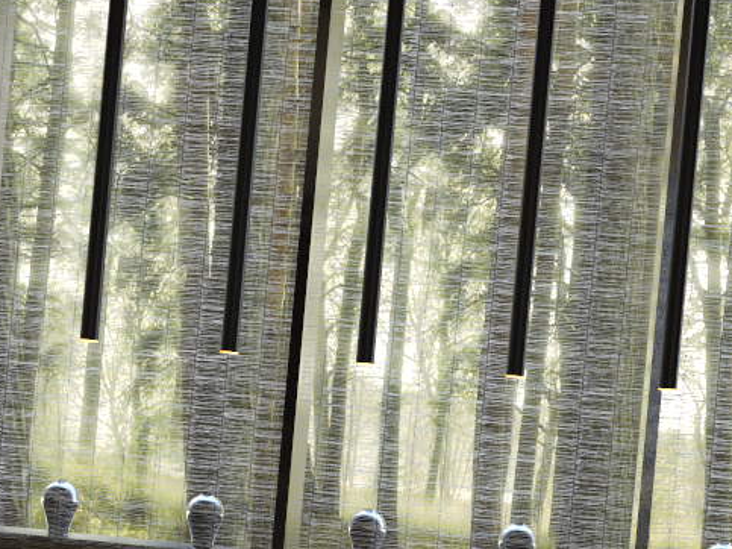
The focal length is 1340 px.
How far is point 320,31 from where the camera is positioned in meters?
5.78

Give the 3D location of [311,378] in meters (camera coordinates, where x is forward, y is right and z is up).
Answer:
(5.90, -0.24, -0.46)

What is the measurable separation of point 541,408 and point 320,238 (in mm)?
1173

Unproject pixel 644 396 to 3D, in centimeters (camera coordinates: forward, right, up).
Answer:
(547, 115, -50)

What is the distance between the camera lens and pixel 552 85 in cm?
1884

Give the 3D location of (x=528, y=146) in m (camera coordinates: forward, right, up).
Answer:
(4.41, 0.53, 0.41)

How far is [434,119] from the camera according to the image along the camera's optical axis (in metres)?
19.0

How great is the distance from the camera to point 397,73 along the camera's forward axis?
14.8ft

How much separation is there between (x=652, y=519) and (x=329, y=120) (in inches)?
521

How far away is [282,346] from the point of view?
18.9m

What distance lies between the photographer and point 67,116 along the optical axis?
64.7 feet

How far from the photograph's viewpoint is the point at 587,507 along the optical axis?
18036 millimetres

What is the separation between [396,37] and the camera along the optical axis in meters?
4.51

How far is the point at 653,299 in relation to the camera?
18.5 feet
